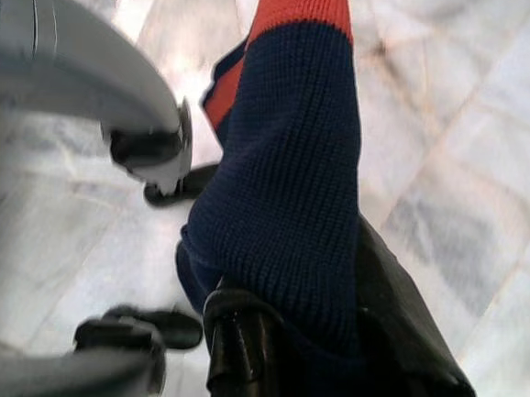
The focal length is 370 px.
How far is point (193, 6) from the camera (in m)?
0.874
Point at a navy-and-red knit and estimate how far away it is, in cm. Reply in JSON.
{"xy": [272, 223], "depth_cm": 6.4}
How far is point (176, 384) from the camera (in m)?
0.680
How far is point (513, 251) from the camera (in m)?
0.716
